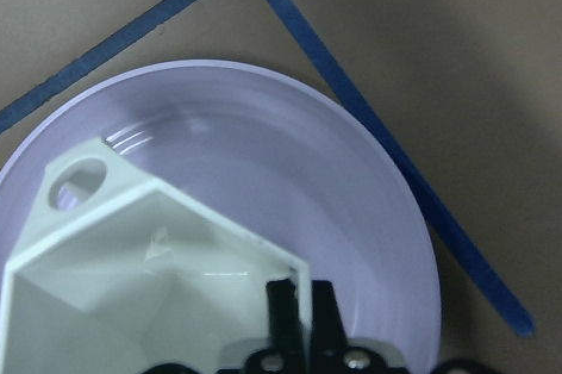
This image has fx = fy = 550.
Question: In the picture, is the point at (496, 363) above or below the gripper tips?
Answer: below

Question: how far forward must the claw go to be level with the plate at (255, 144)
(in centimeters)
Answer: 9.4

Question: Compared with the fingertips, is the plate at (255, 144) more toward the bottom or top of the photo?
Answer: top

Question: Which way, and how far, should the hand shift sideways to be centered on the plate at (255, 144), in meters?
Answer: left by 0.016

